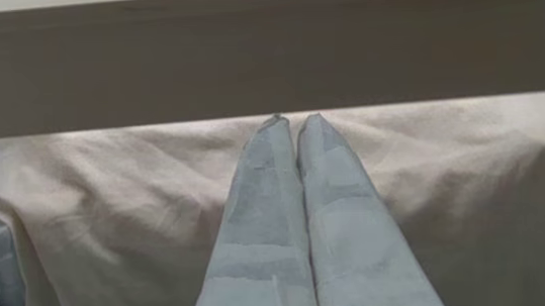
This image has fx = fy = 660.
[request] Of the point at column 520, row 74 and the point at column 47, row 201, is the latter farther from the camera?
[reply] Yes
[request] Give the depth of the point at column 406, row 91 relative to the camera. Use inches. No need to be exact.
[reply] 18 inches
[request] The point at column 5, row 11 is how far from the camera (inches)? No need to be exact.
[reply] 16 inches
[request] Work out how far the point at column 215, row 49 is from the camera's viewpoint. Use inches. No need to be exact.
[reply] 17 inches
